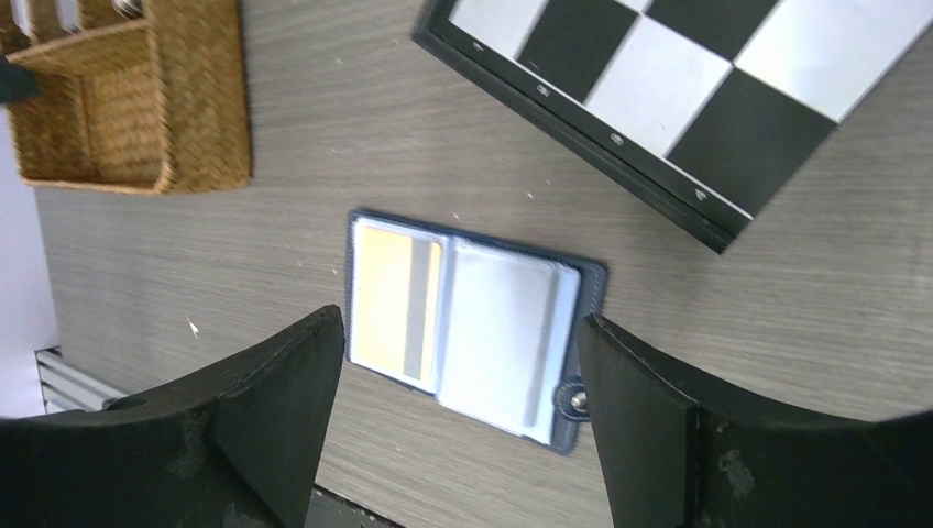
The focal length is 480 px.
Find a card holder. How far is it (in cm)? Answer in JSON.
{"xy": [468, 301], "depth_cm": 25.4}
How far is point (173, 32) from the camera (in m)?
0.286
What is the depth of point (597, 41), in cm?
17.3
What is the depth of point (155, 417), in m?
0.063
